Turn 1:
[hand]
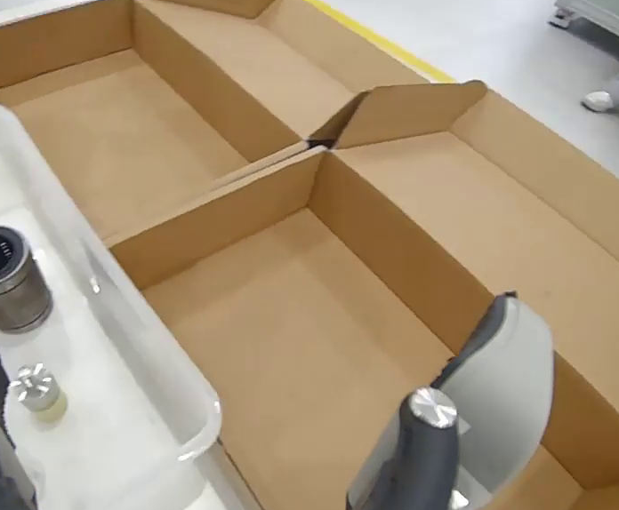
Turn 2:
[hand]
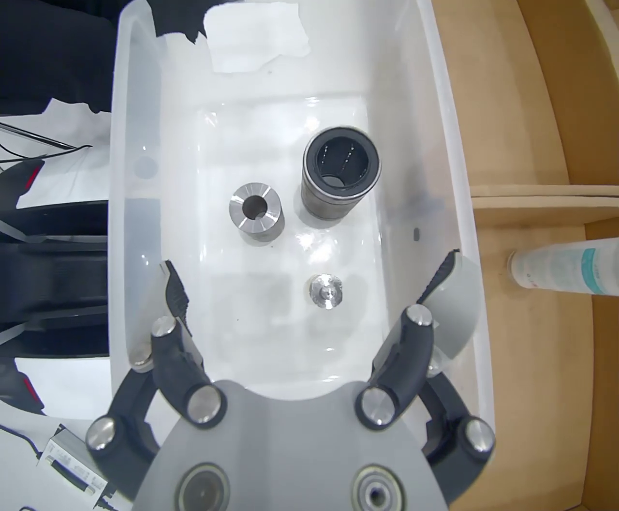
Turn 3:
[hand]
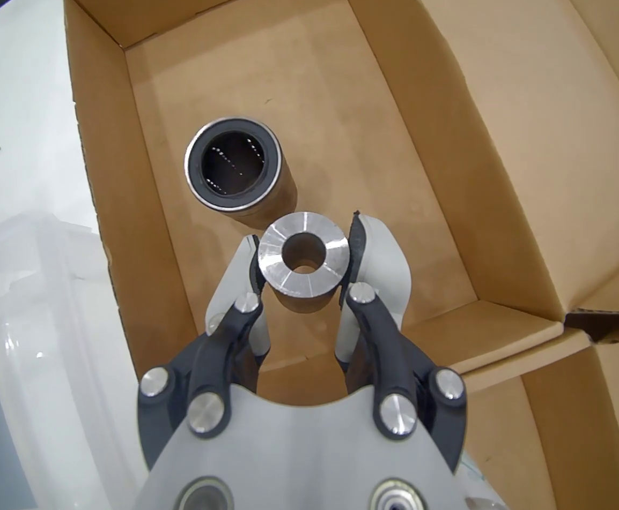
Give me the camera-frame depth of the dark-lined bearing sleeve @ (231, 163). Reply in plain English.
Seen from the camera, the dark-lined bearing sleeve @ (231, 163) lies at a depth of 14.3 centimeters.
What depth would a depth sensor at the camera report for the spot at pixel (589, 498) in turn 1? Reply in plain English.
The spot at pixel (589, 498) in turn 1 is at a depth of 30.6 centimeters.
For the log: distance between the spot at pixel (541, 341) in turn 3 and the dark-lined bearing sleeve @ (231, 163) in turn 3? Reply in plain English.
distance from the spot at pixel (541, 341) in turn 3 to the dark-lined bearing sleeve @ (231, 163) in turn 3 is roughly 18.2 centimeters
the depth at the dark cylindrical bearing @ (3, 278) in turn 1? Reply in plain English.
Along the camera's viewing axis, the dark cylindrical bearing @ (3, 278) in turn 1 is 23.6 centimeters out.
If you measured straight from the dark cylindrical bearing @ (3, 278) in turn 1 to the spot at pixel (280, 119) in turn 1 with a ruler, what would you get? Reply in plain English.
The dark cylindrical bearing @ (3, 278) in turn 1 and the spot at pixel (280, 119) in turn 1 are 26.6 centimeters apart.
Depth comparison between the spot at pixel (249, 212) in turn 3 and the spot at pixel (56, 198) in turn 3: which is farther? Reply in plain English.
Of the pair the spot at pixel (249, 212) in turn 3 and the spot at pixel (56, 198) in turn 3, the one farther out is the spot at pixel (56, 198) in turn 3.
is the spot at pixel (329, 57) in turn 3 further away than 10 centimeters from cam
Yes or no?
Yes.
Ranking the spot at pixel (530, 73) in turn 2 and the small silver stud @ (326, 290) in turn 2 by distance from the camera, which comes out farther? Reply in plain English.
For the spot at pixel (530, 73) in turn 2 versus the small silver stud @ (326, 290) in turn 2, the deeper object is the spot at pixel (530, 73) in turn 2.
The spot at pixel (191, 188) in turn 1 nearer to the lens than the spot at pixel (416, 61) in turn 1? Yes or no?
Yes.
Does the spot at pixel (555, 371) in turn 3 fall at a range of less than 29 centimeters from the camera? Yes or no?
Yes.
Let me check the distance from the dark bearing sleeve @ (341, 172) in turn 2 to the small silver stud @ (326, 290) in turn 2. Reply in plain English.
The dark bearing sleeve @ (341, 172) in turn 2 and the small silver stud @ (326, 290) in turn 2 sit about 9.6 centimeters from each other.
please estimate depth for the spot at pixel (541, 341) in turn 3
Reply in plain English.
Relative to the camera, the spot at pixel (541, 341) in turn 3 sits at a depth of 11.4 centimeters.
